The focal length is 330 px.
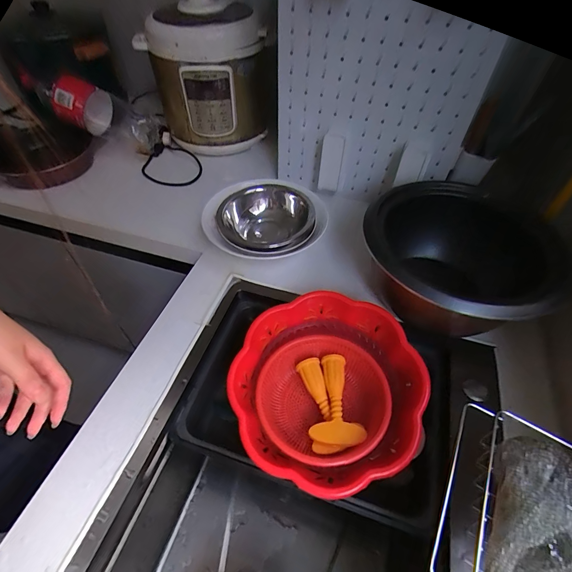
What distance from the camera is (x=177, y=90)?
27.43 inches

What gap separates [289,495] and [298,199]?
1.699ft

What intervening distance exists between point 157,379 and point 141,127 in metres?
0.61

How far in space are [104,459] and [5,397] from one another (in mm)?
132

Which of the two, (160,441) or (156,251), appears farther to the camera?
(156,251)

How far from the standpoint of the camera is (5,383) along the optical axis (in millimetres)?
349

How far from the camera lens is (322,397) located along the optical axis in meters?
0.46

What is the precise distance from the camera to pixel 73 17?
784mm

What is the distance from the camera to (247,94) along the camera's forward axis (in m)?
0.73

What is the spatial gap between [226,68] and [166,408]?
0.65 m

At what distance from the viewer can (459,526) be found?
0.43m

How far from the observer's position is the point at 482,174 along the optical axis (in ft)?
2.11

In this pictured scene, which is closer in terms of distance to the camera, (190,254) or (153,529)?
(153,529)

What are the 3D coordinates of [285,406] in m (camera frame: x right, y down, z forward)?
(0.000, 0.172, 0.468)

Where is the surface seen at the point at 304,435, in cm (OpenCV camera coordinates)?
(2.5, 19.9, 43.7)

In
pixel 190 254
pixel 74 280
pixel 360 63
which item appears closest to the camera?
pixel 360 63

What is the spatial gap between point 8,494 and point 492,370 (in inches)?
28.47

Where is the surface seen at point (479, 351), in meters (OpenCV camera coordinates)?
(0.307, 0.103, 0.521)

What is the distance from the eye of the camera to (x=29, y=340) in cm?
32.9

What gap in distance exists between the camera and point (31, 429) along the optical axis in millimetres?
346

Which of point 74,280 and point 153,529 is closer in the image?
point 153,529

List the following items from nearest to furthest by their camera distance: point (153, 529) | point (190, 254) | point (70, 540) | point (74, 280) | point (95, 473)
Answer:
point (70, 540) → point (95, 473) → point (153, 529) → point (190, 254) → point (74, 280)

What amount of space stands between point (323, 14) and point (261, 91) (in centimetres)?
22.5
